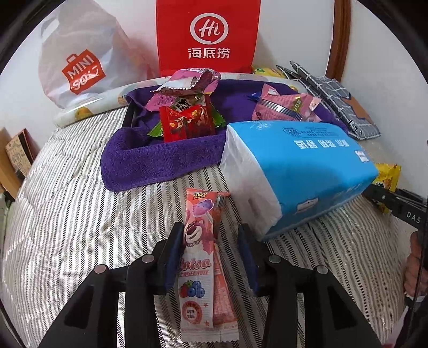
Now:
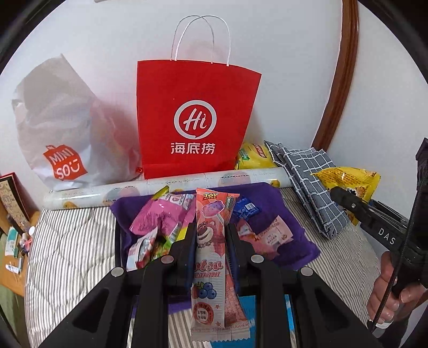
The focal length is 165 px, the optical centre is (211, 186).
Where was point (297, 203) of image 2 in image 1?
hidden
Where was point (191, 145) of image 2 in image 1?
[207, 50]
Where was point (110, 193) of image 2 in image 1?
[126, 88]
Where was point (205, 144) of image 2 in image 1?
[220, 49]
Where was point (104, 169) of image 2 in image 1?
[122, 73]
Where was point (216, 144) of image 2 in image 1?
[230, 49]
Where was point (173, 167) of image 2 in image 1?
hidden
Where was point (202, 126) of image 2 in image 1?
[216, 33]
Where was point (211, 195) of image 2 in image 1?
moved
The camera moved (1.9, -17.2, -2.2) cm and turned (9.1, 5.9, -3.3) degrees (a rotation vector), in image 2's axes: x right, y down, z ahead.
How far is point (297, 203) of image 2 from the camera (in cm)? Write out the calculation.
Match in image 1: hidden, so can't triangulate
Estimated depth: about 40.2 cm
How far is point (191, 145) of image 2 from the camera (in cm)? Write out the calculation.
Match in image 1: (207, 50)
Lens distortion: too large to triangulate
Estimated depth: about 33.9 cm
